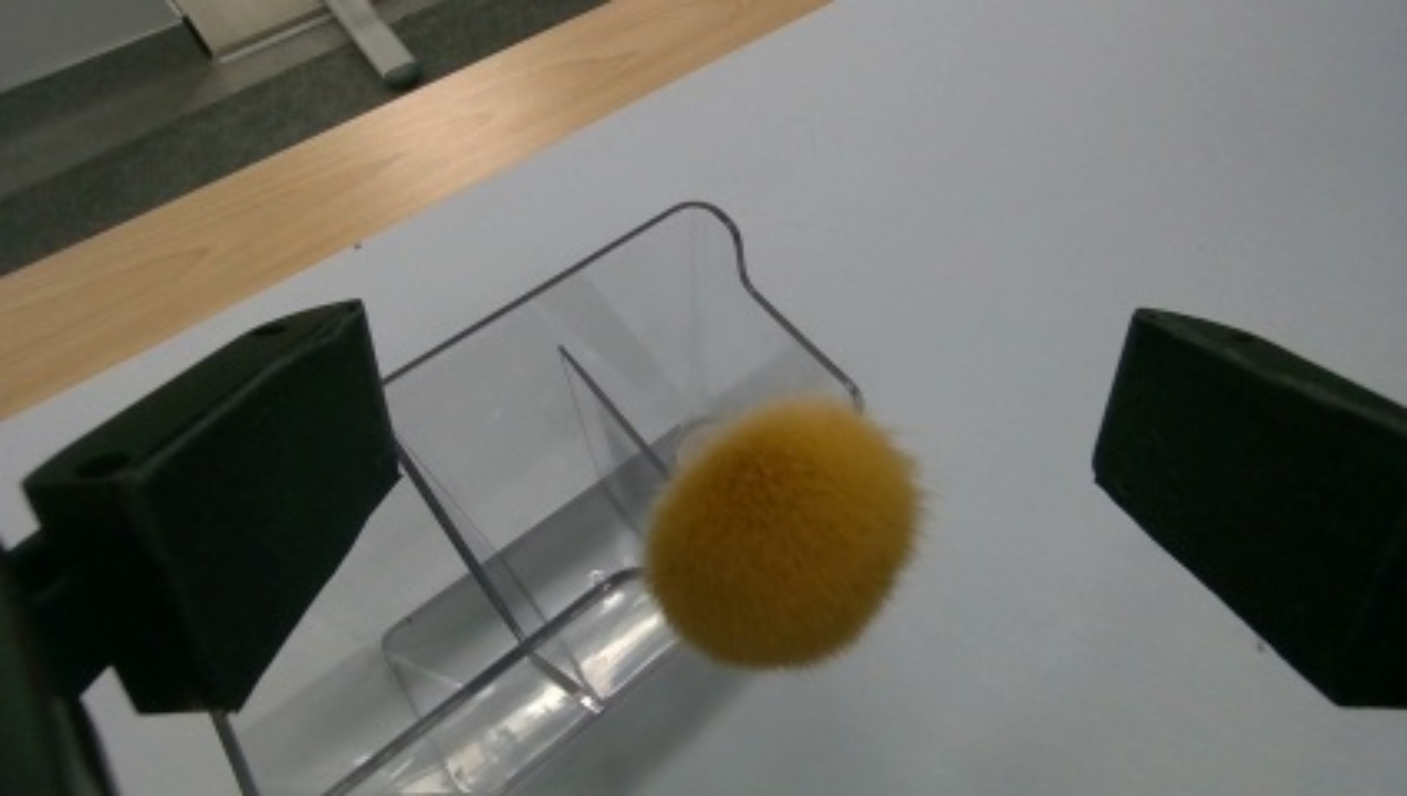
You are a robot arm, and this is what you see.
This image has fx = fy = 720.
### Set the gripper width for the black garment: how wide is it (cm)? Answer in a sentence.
This image doesn't seem to have a black garment in it.

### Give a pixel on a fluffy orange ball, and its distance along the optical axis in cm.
x=781, y=535, 7.3 cm

